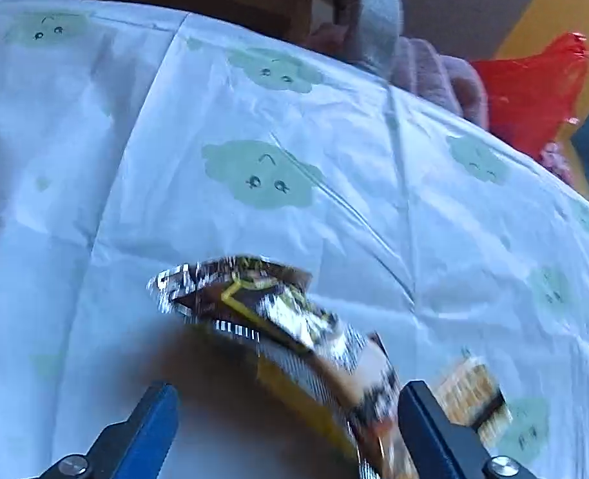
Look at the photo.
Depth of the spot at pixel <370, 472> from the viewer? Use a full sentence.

The camera is separated from the spot at pixel <370, 472> by 5.1 inches.

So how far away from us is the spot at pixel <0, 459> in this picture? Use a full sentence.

Along the camera's viewing axis, the spot at pixel <0, 459> is 4.1 inches out.

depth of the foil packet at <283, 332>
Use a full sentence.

The photo places the foil packet at <283, 332> at a depth of 5.6 inches.

